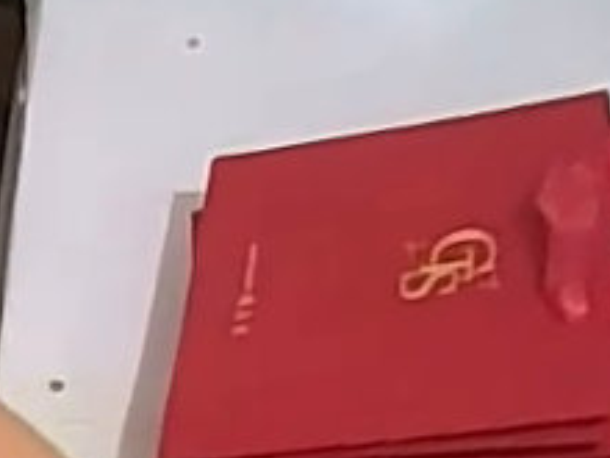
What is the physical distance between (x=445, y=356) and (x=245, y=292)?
7.4 centimetres

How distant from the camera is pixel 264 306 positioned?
0.531m

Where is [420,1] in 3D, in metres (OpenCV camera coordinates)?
(0.051, -0.103, 0.755)

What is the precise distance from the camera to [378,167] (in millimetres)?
560

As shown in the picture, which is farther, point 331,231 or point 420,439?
point 331,231

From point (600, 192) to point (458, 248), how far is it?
0.046 metres

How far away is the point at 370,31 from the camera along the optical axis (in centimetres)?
74.9

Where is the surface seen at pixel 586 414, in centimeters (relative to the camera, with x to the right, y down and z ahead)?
(7.8, 5.2, 46.1)

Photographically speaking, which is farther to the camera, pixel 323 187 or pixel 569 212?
pixel 323 187

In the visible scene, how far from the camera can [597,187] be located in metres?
0.516

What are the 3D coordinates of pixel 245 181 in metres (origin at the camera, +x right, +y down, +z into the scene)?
(-0.021, -0.017, 0.576)

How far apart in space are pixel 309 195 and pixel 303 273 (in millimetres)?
35

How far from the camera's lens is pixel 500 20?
748 millimetres

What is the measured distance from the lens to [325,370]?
1.659ft

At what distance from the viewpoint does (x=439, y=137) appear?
0.562 meters

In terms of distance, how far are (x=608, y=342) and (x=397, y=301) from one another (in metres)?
0.070

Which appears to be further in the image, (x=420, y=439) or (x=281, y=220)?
(x=281, y=220)

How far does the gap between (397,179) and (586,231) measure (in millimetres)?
76

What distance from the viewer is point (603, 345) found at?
0.477 metres

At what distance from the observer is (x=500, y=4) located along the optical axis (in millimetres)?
753
